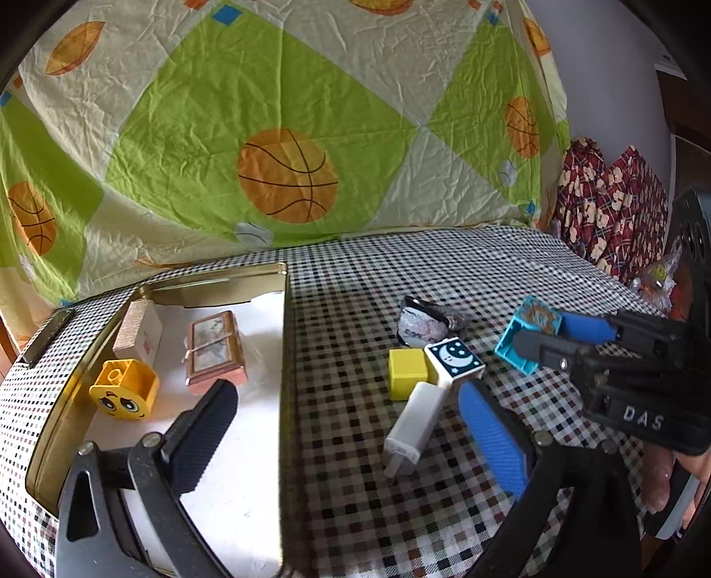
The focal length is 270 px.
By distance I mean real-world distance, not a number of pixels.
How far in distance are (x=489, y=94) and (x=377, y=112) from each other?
0.923 ft

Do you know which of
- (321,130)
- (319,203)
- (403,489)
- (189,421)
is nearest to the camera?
(189,421)

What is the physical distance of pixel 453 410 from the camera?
7.07 inches

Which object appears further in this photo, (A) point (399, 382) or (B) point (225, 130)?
(B) point (225, 130)

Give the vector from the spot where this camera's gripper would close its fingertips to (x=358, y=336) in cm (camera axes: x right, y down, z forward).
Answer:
(1.0, -0.4, 12.9)

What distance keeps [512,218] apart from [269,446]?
0.67 meters

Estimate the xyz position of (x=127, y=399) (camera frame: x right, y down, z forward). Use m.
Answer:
(-0.162, 0.070, 0.142)

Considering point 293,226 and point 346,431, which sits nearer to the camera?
point 346,431

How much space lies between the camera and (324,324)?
278 mm

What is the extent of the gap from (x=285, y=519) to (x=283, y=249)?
43.6 cm

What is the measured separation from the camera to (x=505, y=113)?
16.42 inches

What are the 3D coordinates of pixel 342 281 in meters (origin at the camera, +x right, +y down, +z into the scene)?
(-0.007, -0.030, 0.357)

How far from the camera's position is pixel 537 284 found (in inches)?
13.25

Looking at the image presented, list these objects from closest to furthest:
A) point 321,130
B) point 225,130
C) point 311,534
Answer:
point 311,534, point 225,130, point 321,130

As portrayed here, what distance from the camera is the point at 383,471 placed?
0.14 meters

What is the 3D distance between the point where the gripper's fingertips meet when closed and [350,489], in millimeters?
74

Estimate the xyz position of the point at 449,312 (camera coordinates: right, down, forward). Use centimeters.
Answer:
(9.1, 0.7, 23.4)

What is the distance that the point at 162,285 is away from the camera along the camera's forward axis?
279mm

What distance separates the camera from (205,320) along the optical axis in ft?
0.67

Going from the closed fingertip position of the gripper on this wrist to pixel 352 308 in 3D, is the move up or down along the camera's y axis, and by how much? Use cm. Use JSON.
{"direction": "up", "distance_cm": 3.0}

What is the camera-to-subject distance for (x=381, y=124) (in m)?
0.38

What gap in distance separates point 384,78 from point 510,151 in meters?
0.34

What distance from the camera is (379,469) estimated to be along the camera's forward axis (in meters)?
0.14

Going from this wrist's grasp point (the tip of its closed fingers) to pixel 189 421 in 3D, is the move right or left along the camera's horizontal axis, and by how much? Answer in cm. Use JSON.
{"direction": "left", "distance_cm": 5.3}

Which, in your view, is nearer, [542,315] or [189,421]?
[189,421]

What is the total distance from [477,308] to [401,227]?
0.26 meters

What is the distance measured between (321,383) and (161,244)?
381 mm
